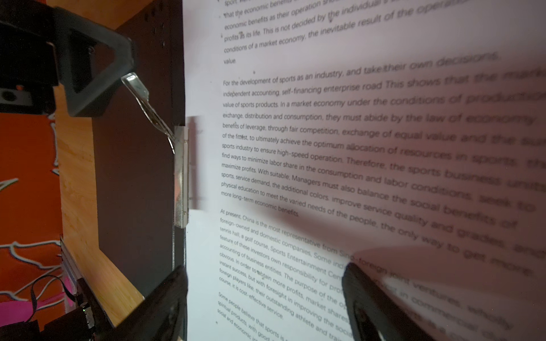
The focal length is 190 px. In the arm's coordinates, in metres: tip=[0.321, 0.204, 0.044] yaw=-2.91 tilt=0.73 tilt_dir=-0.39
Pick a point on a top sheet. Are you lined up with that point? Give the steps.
Top sheet: pixel (325, 148)
Spot straight below the gripper: (290, 251)
Gap right in the picture ≈ 0.020 m
Gap up in the picture ≈ 0.058 m
Picture right, in the arm's axes = (cos(yaw), sin(yaw)) = (cos(-2.91), sin(-2.91)) = (-0.973, -0.230)
Picture up, in the arm's axes = (-sin(yaw), cos(yaw)) = (0.230, -0.973)
Move = gap right × picture right + gap up × picture up = 0.020 × (-0.973, -0.230) + 0.058 × (0.230, -0.973) = (-0.006, -0.061) m
Target = tip + move = (0.321, 0.204) + (-0.006, -0.061) = (0.315, 0.143) m
Distance to move = √((-0.006)² + (-0.061)²) = 0.061 m
Lined up (within 0.02 m)? 0.061 ≥ 0.02, so no
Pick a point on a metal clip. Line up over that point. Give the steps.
Metal clip: pixel (181, 174)
Spot straight below the gripper: (290, 251)
Gap right in the picture ≈ -0.096 m
Gap up in the picture ≈ 0.039 m
Picture right, in the arm's axes = (cos(yaw), sin(yaw)) = (cos(-2.91), sin(-2.91)) = (-0.973, -0.230)
Picture up, in the arm's axes = (-sin(yaw), cos(yaw)) = (0.230, -0.973)
Move = gap right × picture right + gap up × picture up = -0.096 × (-0.973, -0.230) + 0.039 × (0.230, -0.973) = (0.102, -0.016) m
Target = tip + move = (0.321, 0.204) + (0.102, -0.016) = (0.423, 0.188) m
Distance to move = √(0.102² + (-0.016)²) = 0.103 m
Already lined up (within 0.02 m)? 0.103 ≥ 0.02, so no
